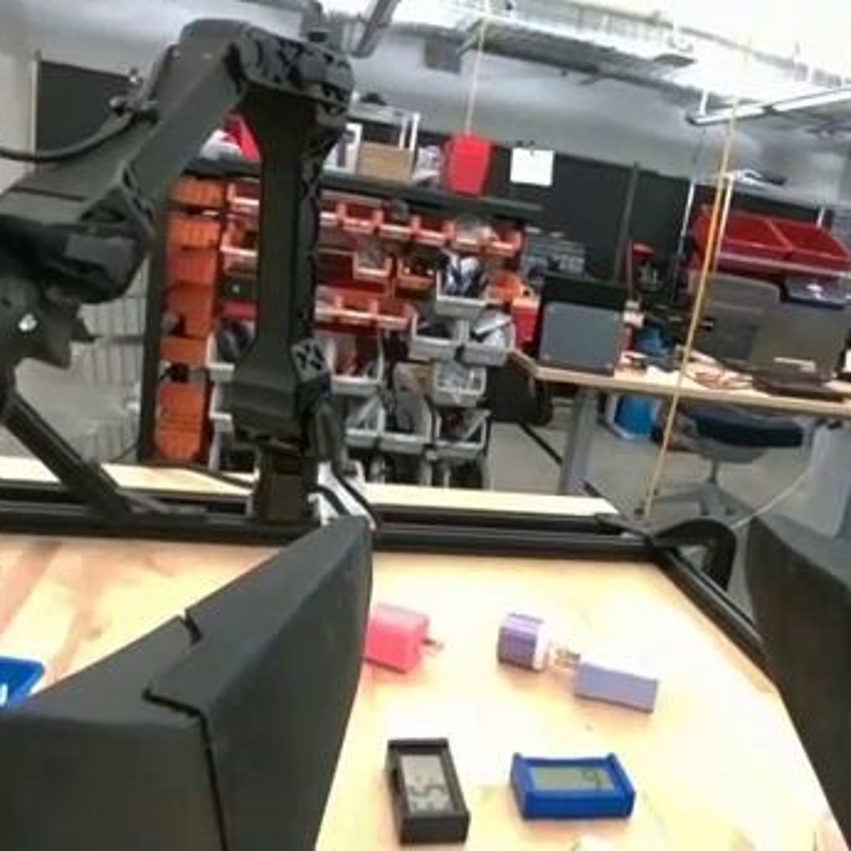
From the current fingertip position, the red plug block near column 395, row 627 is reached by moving 2.7 in left, 10.6 in down and 13.8 in forward.
